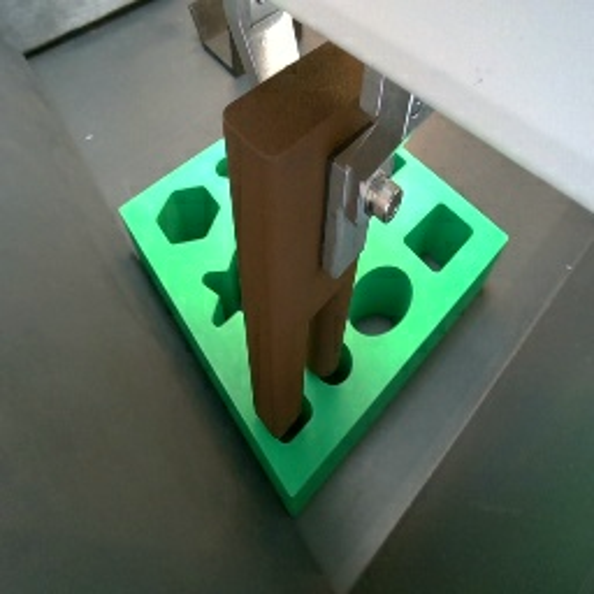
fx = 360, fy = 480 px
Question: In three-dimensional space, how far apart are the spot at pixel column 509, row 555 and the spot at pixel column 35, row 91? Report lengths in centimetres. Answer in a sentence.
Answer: The 3D distance between the spot at pixel column 509, row 555 and the spot at pixel column 35, row 91 comes to 57.1 cm.

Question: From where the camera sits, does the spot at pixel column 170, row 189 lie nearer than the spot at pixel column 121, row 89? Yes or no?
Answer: yes

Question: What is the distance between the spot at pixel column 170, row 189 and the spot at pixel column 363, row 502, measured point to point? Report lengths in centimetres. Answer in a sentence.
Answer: The actual distance between the spot at pixel column 170, row 189 and the spot at pixel column 363, row 502 is close to 24.5 cm.

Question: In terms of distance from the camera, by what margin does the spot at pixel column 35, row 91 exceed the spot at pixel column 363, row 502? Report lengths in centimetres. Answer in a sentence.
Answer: The extra depth of the spot at pixel column 35, row 91 over the spot at pixel column 363, row 502 is 19.4 cm.

